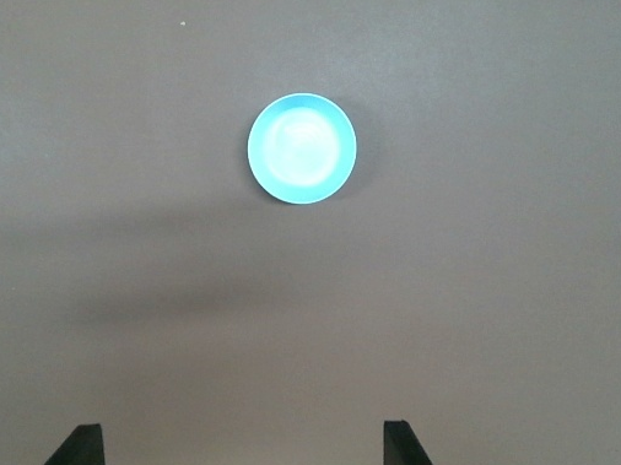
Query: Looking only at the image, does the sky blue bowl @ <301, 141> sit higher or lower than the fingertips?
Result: In the image, the sky blue bowl @ <301, 141> appears higher than the fingertips.
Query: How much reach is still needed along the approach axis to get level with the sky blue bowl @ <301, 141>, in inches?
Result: Still 16.3 inches.
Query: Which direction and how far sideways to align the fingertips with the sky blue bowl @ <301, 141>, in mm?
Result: Estimate: 45 millimetres to the right.
